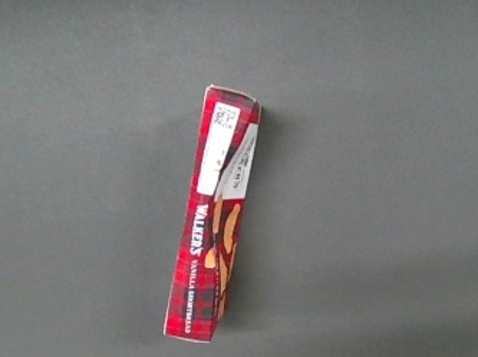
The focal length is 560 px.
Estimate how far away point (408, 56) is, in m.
0.520
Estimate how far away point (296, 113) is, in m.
0.533
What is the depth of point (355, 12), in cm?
51.4
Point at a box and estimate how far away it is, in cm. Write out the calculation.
Pixel: (214, 214)
Edge pixels: (191, 339), (235, 92)
Span in pixels = √((235 − 191)² + (339 − 92)²) = 251 px
Real span ≈ 20.9 cm
Distance from the camera = focal length × real span / span in pixels = 560 × 20.9 / 251 = 46.6 cm
